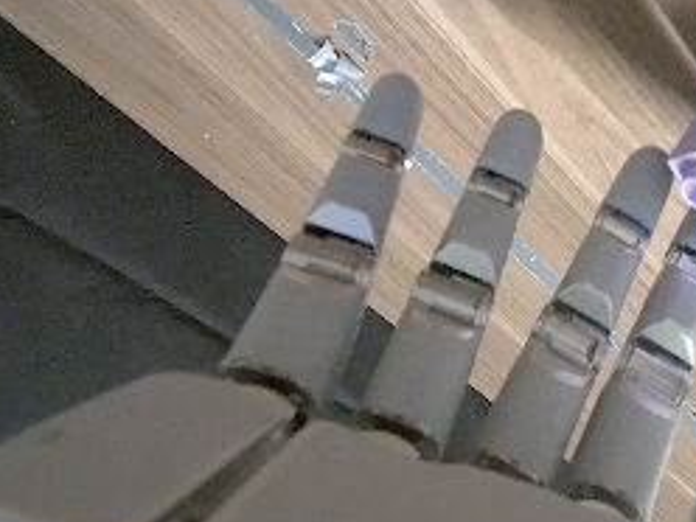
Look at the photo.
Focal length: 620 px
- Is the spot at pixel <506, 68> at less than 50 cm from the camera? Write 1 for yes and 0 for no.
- 1
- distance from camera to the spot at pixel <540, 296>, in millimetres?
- I'd say 333 mm.
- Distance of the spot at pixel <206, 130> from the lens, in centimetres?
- I'd say 44.5 cm.
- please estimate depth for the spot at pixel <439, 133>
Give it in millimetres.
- Somewhere near 272 mm.
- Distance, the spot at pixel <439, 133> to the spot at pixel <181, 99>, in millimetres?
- About 204 mm apart.
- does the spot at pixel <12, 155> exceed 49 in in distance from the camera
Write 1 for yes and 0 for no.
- 0
